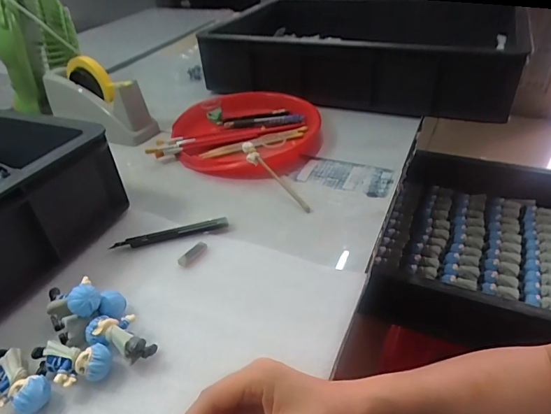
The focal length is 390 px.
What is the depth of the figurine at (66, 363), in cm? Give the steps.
Edges: (31, 356), (112, 361)
Physical span ≈ 6.9 cm
Span in the image = √((112 - 31)² + (361 - 356)²) = 81 px
Depth = focal length · physical span / span in the image = 390 · 6.9 / 81 = 33.2 cm
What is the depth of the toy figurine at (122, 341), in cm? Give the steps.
Edges: (90, 321), (156, 350)
Physical span ≈ 6.5 cm
Span in the image = √((156 - 90)² + (350 - 321)²) = 72 px
Depth = focal length · physical span / span in the image = 390 · 6.5 / 72 = 35.2 cm
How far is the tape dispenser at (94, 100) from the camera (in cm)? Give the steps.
Edges: (44, 74), (159, 129)
Physical span ≈ 23.4 cm
Span in the image = √((159 - 44)² + (129 - 74)²) = 127 px
Depth = focal length · physical span / span in the image = 390 · 23.4 / 127 = 71.9 cm
